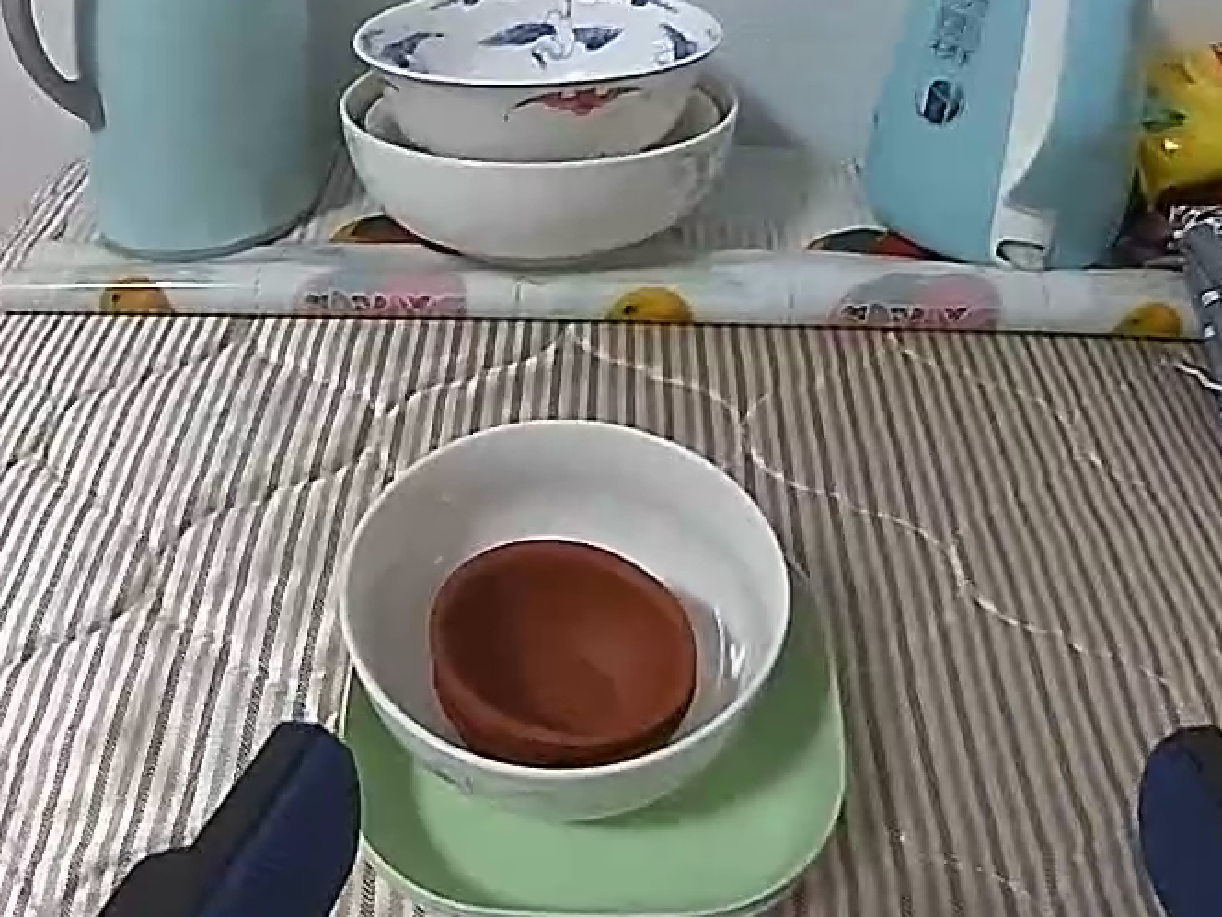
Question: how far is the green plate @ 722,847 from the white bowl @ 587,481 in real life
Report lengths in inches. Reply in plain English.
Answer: The distance separating the white bowl @ 587,481 and the green plate @ 722,847 is roughly 4.6 in.

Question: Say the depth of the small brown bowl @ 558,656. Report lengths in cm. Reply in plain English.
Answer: The small brown bowl @ 558,656 appears at a camera distance of 30.0 cm.

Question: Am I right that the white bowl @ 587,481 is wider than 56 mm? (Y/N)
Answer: Y

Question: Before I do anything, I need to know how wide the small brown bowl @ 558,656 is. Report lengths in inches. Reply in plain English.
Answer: The real width of the small brown bowl @ 558,656 is roughly 2.8 in.

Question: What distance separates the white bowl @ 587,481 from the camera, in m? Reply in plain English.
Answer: In camera coordinates, the white bowl @ 587,481 has a depth of 0.339 m.

